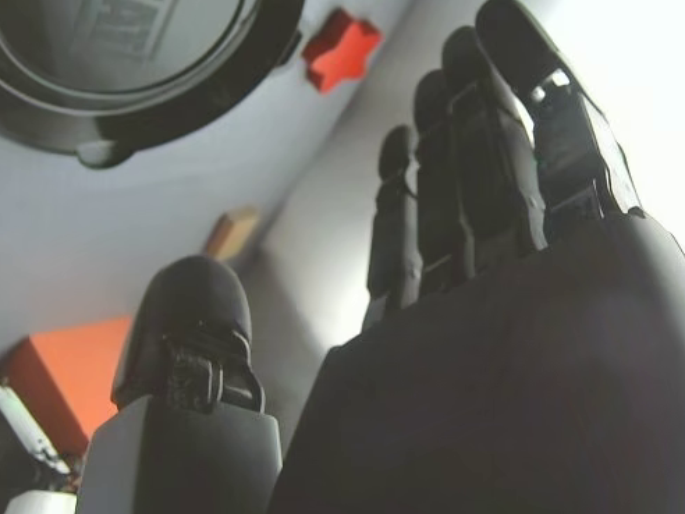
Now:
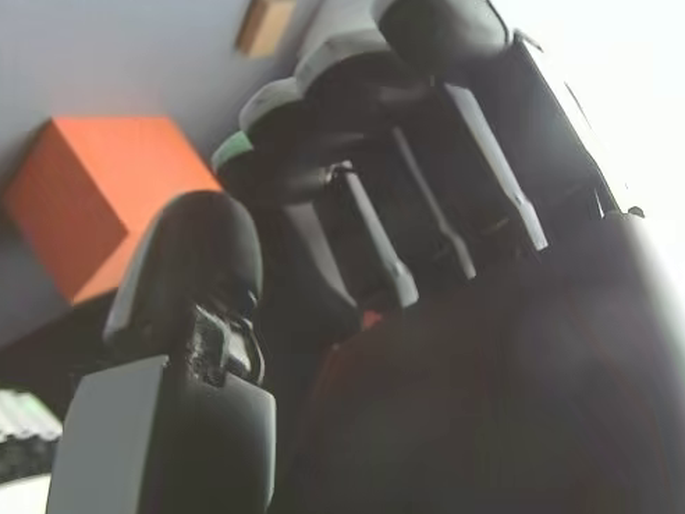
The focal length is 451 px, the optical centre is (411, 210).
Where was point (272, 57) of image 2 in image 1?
[236, 256]
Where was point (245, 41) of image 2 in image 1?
[213, 248]
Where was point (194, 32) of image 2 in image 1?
[167, 250]
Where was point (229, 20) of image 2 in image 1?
[198, 236]
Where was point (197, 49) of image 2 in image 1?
[168, 261]
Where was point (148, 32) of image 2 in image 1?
[126, 258]
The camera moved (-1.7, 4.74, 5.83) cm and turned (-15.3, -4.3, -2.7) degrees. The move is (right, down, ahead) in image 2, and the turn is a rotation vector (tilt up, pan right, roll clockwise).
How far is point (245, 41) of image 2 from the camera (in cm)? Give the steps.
In image 1: (213, 248)
Lens distortion: small
With the camera's turn undone = (213, 248) rotated by (15.3, 4.3, 2.7) degrees = (251, 119)
Shift in y = 119 − 41 = 78 px
Pixels from centre = 119 − 210 = -91 px
Depth = (focal length × move down − pixels from centre × move ahead) / shift = (451 × 4.74 − (-91) × 5.83) / 78 = (2137.74 − (-530.53)) / 78 = 2668.27 / 78 = 34.2 cm
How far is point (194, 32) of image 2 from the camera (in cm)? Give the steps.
In image 1: (167, 250)
Lens distortion: small
With the camera's turn undone = (167, 250) rotated by (15.3, 4.3, 2.7) degrees = (207, 119)
Shift in y = 119 − 32 = 87 px
Pixels from centre = 119 − 210 = -91 px
Depth = (focal length × move down − pixels from centre × move ahead) / shift = (451 × 4.74 − (-91) × 5.83) / 87 = (2137.74 − (-530.53)) / 87 = 2668.27 / 87 = 30.7 cm
